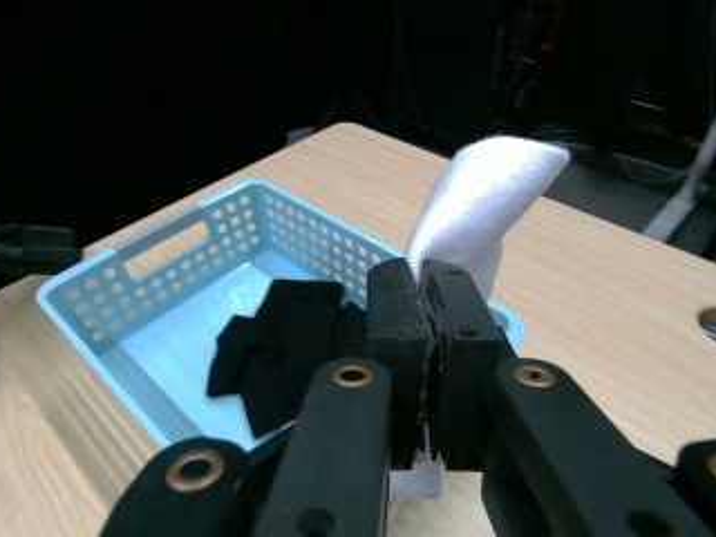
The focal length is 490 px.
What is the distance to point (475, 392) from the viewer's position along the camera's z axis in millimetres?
76

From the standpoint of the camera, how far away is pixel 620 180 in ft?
5.43

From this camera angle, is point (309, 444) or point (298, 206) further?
point (298, 206)

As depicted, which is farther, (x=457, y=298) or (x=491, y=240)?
(x=491, y=240)

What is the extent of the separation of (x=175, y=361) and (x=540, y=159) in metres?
0.37

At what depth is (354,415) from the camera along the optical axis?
0.06m

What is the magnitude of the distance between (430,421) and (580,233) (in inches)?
19.30

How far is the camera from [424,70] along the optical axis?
150.7cm

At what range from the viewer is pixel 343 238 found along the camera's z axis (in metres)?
0.41

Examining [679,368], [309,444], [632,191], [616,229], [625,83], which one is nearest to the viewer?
[309,444]

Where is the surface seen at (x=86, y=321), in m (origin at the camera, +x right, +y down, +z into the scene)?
(-0.217, 0.042, 0.392)

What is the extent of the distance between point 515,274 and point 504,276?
12mm

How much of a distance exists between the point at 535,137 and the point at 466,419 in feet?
6.42

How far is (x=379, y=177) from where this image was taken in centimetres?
61.2

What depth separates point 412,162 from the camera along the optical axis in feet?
2.10

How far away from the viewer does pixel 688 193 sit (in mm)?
1468

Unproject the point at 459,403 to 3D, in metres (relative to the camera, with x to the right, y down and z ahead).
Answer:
(0.016, 0.021, 0.077)

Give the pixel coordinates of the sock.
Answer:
(479, 202)
